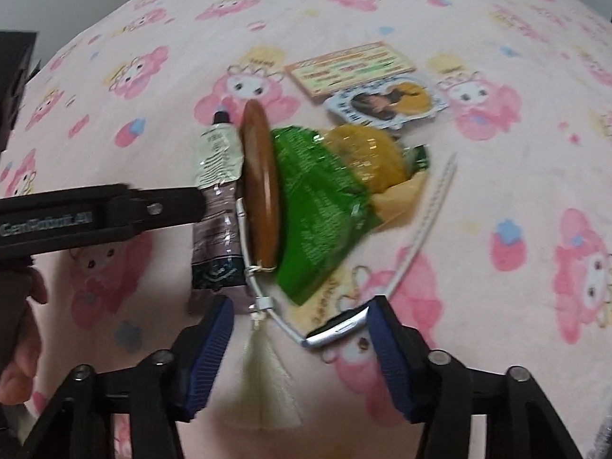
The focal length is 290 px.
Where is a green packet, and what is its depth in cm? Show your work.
Location: (328, 214)
Endpoints: (282, 215), (374, 213)
Size in pixels = sqrt((374 - 282)^2 + (215 - 213)^2) = 92 px
Actual size ≈ 5.0 cm
Distance from the camera = focal length * actual size / size in pixels = 290 * 5.0 / 92 = 15.8 cm
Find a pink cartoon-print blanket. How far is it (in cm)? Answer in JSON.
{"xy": [496, 45], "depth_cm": 21.5}
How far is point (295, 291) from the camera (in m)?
0.154
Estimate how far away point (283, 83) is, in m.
0.219
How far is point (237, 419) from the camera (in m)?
0.131
